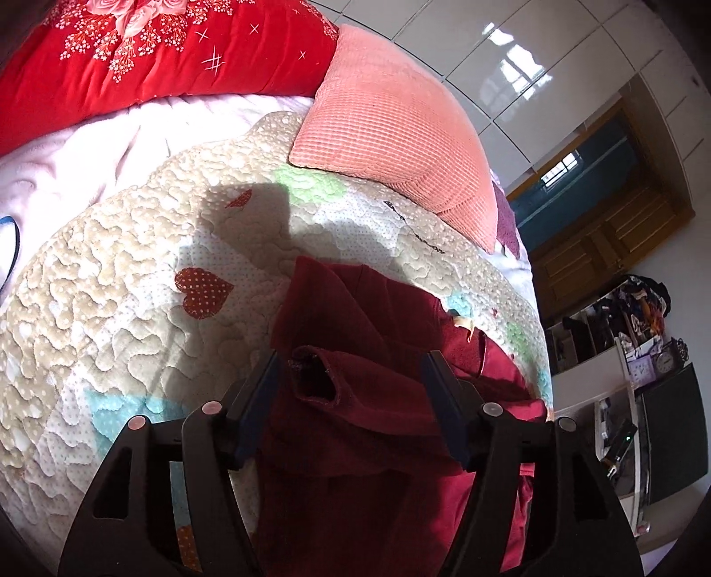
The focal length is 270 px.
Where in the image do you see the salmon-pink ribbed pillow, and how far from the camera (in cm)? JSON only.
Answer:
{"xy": [391, 133], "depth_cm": 30.0}

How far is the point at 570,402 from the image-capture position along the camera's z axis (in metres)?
1.14

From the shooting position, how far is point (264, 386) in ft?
0.30

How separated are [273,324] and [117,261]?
0.451 feet

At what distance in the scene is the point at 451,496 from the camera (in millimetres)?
192

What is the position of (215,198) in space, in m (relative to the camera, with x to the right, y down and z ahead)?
(-0.131, -0.089, 0.231)

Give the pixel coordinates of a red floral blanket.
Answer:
(156, 58)

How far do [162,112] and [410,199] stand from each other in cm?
39.7

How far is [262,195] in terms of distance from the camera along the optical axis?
0.866ft

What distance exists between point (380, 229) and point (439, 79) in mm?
1705

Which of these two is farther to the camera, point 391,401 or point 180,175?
point 180,175

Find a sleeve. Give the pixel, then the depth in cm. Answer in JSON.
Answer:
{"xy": [313, 377], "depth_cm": 17.1}

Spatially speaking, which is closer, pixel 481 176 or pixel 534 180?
pixel 481 176

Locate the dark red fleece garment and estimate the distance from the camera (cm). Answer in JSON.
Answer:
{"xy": [356, 400], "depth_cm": 15.9}

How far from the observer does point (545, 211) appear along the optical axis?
2486mm

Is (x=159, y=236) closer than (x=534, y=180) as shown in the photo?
Yes

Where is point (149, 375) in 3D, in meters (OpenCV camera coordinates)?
(-0.129, 0.054, 0.135)

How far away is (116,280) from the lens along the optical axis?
5.68 inches

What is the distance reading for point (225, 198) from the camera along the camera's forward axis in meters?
0.24

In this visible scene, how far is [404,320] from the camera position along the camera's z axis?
0.27m

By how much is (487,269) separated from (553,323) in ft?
7.16
